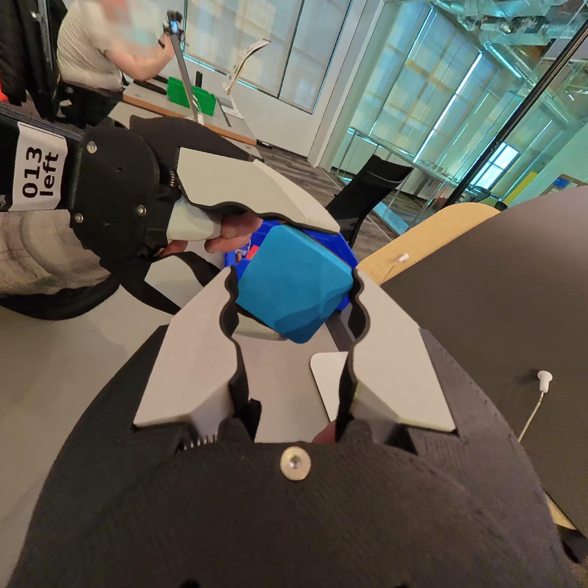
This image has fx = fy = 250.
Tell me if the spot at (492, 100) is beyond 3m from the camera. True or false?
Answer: True.
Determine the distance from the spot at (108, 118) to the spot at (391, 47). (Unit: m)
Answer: 6.03
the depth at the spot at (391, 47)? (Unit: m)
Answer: 4.19
